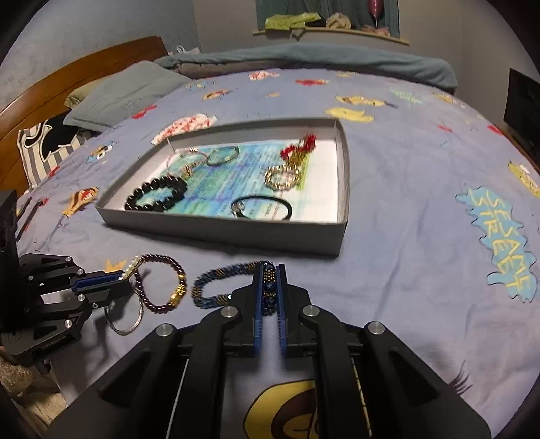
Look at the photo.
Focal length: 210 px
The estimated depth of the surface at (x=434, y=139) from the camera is 25.4 cm.
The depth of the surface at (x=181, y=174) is 27.1 cm.
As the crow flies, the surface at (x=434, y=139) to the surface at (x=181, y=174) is 42.2 cm.
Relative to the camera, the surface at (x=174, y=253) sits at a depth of 17.1 cm.
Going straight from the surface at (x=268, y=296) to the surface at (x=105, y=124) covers 92.5 cm.
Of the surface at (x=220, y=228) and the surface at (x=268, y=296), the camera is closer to the surface at (x=268, y=296).
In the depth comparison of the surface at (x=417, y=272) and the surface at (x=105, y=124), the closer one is the surface at (x=417, y=272).
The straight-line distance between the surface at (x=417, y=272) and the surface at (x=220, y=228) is 15.1 cm.
